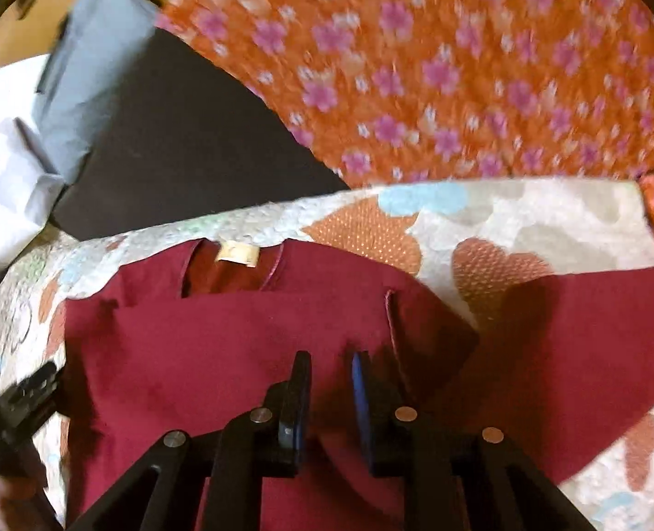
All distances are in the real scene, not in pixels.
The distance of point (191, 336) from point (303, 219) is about 0.150 m.
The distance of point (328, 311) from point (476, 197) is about 0.179 m.
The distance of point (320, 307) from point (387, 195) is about 0.148 m.
